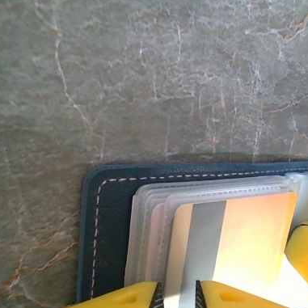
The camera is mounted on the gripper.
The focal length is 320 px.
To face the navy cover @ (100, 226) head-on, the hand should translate 20 millimeters left and 25 millimeters up.
